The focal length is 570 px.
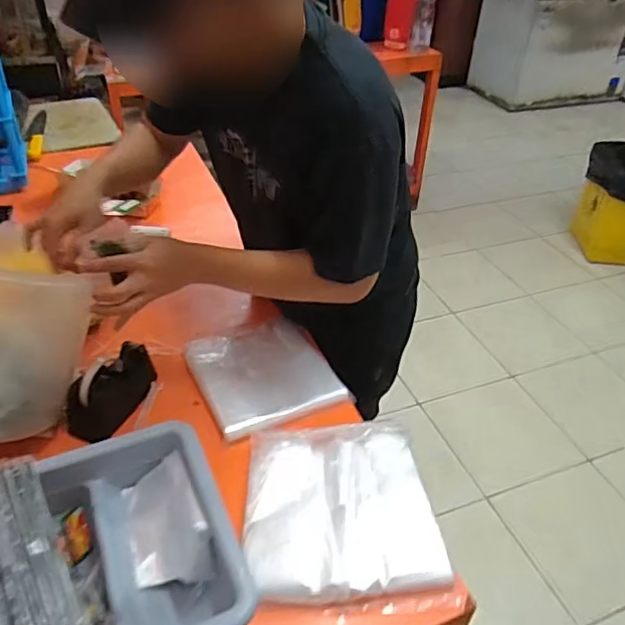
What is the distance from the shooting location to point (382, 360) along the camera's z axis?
1.092 meters

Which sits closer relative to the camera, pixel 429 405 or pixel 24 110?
pixel 24 110

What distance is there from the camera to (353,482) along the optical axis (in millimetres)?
778

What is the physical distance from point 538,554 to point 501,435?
0.383 metres

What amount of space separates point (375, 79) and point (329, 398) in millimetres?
483

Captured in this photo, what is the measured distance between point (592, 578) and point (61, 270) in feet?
5.530

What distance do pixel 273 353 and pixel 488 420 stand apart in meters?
1.190

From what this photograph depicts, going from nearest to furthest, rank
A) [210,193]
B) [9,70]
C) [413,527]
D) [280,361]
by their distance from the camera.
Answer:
1. [413,527]
2. [280,361]
3. [210,193]
4. [9,70]

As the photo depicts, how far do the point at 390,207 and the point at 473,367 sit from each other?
1557 mm

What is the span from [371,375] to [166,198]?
708 mm

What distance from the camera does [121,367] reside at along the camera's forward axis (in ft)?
2.982

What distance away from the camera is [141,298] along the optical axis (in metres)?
0.763

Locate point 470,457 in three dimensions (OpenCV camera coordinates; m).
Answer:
(0.518, 0.476, 1.877)

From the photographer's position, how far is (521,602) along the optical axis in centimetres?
167.9

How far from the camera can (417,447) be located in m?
2.014

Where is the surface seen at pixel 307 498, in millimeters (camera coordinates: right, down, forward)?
(-6, 245, 753)

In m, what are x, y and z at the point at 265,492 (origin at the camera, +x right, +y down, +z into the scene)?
(-0.064, 0.246, 0.780)

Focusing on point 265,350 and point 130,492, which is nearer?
point 130,492

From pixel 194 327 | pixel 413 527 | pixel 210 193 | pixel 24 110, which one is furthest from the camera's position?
pixel 24 110

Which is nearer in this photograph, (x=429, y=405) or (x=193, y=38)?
(x=193, y=38)

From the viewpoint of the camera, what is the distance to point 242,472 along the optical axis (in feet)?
2.656

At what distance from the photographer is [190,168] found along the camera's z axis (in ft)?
4.656

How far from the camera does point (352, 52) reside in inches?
28.44
